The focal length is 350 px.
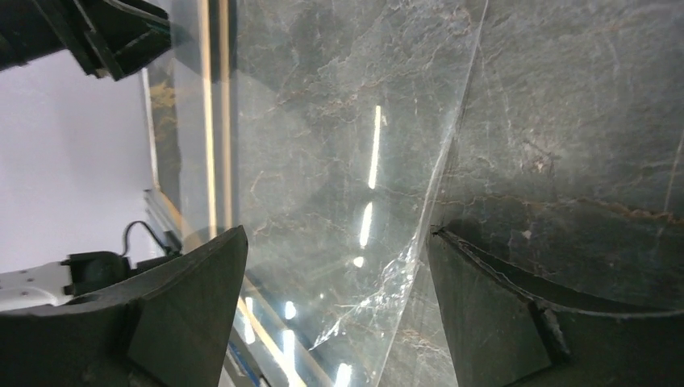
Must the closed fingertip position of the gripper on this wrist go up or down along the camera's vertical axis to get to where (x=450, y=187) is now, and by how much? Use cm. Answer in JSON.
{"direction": "up", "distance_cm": 2.0}

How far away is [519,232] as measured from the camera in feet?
0.406

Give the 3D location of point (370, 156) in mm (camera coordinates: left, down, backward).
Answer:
(-16, -19, -178)

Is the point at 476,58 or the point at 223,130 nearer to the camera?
the point at 476,58

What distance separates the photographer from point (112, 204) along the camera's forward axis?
0.742 metres

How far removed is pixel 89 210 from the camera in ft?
2.359

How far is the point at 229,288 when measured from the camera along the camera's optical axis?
12.4 cm

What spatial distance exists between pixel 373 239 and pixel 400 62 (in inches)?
3.50

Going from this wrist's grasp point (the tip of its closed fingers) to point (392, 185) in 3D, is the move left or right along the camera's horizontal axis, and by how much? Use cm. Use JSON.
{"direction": "right", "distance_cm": 2.7}

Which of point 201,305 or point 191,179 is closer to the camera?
point 201,305

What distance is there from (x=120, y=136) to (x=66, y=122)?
3.55 inches

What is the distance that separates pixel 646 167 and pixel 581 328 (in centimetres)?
6.6

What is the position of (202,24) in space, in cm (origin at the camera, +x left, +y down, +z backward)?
(13.1, -16.3, -33.1)

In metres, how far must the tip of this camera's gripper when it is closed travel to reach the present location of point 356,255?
0.054

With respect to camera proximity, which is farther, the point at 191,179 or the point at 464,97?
the point at 191,179

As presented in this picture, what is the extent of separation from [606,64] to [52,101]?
0.815 metres

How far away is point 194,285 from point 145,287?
1.4 centimetres

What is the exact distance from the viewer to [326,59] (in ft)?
0.635

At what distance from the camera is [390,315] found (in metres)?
0.185

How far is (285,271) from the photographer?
275 mm

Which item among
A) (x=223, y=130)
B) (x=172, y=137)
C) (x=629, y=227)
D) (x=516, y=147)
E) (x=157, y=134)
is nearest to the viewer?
(x=629, y=227)

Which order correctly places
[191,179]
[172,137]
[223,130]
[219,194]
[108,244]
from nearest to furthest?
[223,130]
[219,194]
[191,179]
[172,137]
[108,244]

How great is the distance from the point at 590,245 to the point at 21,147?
839 millimetres

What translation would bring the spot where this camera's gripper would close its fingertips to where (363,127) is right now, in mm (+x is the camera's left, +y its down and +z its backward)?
(-13, -51, -29)

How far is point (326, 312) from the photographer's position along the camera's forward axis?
23.6cm

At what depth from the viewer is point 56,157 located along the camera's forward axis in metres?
0.660

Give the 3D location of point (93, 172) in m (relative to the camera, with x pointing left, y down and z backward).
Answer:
(0.503, -0.045, -0.704)
